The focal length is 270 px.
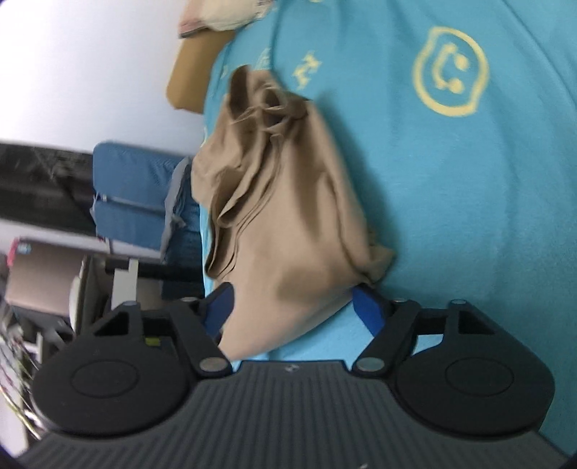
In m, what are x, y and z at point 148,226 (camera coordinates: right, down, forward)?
(-0.921, 0.033, 1.531)

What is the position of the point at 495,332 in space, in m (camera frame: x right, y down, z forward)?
(0.064, 0.035, 0.062)

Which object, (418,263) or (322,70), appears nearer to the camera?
(418,263)

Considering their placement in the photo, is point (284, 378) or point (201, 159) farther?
point (201, 159)

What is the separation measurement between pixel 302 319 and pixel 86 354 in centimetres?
12.8

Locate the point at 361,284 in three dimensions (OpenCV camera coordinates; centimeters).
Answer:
(3.7, 3.4, 14.0)

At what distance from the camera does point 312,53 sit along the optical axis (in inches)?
11.21

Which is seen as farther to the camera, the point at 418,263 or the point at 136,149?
the point at 136,149

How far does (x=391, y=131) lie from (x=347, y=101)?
0.209 feet

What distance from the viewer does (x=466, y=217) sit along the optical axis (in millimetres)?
120

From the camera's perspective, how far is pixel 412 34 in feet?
0.541

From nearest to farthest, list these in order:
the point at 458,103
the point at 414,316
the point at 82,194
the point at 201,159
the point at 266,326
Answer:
the point at 414,316, the point at 458,103, the point at 266,326, the point at 201,159, the point at 82,194

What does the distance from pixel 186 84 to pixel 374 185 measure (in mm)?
1008

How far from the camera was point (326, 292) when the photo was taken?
0.484 feet

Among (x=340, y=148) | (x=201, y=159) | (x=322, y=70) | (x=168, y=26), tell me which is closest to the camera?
(x=340, y=148)

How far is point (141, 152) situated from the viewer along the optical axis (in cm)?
120.1

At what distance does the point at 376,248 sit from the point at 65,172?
1.937m

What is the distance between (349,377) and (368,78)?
0.224 m

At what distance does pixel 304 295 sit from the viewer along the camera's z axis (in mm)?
154

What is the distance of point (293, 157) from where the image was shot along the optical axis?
0.213m

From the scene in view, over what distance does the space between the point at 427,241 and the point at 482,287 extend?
43mm

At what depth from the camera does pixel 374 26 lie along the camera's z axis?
20.4 centimetres

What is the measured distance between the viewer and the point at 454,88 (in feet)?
0.445
